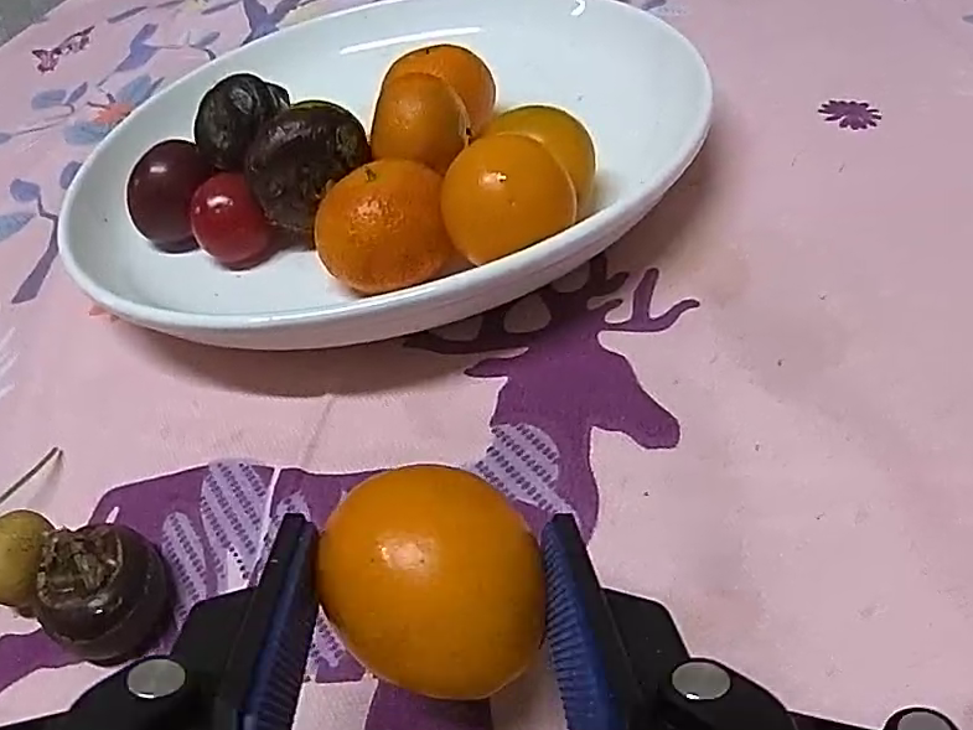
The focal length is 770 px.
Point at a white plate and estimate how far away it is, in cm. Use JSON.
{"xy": [601, 61], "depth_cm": 31.4}
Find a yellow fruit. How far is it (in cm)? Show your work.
Pixel: (553, 128)
Endpoints: (511, 110), (594, 177)
Size in pixels = √((594 − 511)² + (177 − 110)²) = 107 px
Real size ≈ 3.4 cm
Distance from the camera = focal length × real size ÷ size in pixels = 770 × 3.4 ÷ 107 = 24.5 cm
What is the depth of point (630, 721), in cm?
7.2
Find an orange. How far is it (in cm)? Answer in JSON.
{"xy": [429, 570], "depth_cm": 10.6}
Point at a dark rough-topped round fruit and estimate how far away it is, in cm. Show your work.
Pixel: (312, 145)
Endpoints: (263, 209), (343, 108)
Size in pixels = √((343 − 263)² + (209 − 108)²) = 129 px
Real size ≈ 4.2 cm
Distance from the camera = focal length × real size ÷ size in pixels = 770 × 4.2 ÷ 129 = 25.1 cm
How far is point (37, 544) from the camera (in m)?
0.182
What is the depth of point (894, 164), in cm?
23.7
